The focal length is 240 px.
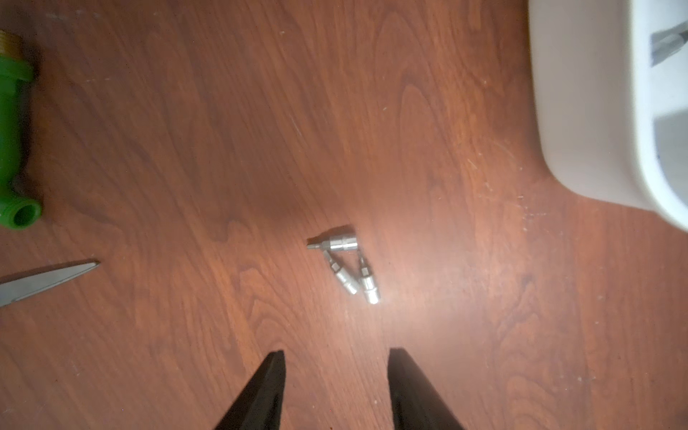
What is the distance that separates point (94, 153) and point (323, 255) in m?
0.17

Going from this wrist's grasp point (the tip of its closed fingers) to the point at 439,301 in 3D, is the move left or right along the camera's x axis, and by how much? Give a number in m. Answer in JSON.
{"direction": "right", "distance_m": 0.072}

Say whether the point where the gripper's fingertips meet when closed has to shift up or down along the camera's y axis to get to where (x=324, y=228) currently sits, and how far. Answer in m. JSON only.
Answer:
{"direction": "up", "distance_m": 0.046}

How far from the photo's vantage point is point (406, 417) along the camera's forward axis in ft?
0.25

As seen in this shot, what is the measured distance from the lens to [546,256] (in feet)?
0.54

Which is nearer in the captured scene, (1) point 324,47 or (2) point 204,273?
(1) point 324,47

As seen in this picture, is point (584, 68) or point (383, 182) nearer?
point (584, 68)

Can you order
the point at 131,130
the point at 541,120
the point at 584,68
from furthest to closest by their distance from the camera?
the point at 131,130
the point at 541,120
the point at 584,68

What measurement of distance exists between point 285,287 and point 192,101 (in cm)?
12.9

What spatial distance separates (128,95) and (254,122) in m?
0.08

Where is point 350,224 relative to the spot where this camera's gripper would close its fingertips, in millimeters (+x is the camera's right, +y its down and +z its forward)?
(8, -49, 69)

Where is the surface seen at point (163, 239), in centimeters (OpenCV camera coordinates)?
(-12.4, 1.1, 17.0)

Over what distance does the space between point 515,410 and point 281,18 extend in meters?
0.31

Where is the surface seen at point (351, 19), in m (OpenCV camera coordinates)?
(0.007, -0.111, 0.141)

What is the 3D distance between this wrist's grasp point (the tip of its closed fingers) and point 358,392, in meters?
0.12

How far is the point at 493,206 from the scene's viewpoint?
6.25 inches

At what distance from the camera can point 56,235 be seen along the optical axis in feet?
0.56

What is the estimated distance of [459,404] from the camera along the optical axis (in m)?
0.19

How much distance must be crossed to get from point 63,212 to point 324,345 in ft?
0.68

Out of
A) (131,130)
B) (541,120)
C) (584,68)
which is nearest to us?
(584,68)

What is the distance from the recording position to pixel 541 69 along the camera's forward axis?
0.13 metres

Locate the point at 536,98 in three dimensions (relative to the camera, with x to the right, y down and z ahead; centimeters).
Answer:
(11.2, -6.6, 13.7)

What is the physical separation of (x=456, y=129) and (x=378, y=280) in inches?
4.15

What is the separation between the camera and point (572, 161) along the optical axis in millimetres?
119

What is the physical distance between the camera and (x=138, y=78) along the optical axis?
150mm

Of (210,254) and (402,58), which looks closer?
(402,58)

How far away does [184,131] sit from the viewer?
15.6 cm
